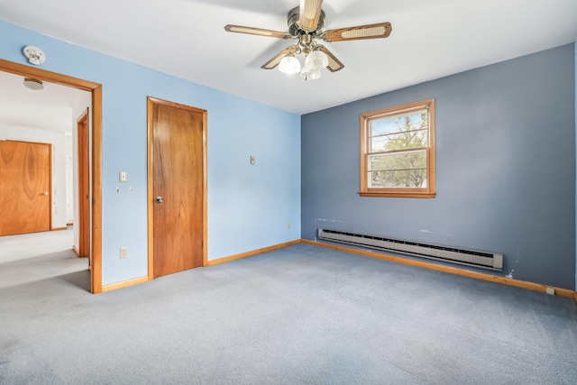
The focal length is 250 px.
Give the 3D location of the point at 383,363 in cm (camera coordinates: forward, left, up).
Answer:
(157, -60, -107)

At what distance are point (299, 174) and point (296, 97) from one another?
5.08ft

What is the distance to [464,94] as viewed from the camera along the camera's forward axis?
10.1 ft

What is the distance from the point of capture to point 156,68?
118 inches

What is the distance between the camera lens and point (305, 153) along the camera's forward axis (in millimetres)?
4926

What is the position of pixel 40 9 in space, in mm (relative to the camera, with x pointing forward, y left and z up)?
(1977, 1962, 1445)

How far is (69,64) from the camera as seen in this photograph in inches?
96.2

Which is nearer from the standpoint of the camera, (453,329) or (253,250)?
(453,329)

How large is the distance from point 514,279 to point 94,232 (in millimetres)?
4568

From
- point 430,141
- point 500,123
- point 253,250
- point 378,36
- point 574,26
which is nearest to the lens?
point 378,36

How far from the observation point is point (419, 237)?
3506 mm

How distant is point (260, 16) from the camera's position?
207 cm

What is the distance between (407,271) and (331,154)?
7.41 feet

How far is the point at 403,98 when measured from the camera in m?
3.60

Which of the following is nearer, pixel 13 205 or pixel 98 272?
pixel 98 272

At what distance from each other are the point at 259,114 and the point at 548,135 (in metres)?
3.64

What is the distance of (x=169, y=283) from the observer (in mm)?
2875

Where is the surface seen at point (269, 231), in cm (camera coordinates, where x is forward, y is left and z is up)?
(443, 34, -69)

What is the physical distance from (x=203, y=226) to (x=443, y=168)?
332cm

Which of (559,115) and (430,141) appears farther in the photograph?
(430,141)

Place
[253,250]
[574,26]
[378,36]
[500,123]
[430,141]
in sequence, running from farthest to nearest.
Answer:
1. [253,250]
2. [430,141]
3. [500,123]
4. [574,26]
5. [378,36]

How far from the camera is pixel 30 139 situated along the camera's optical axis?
581cm

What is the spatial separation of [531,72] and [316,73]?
245 centimetres
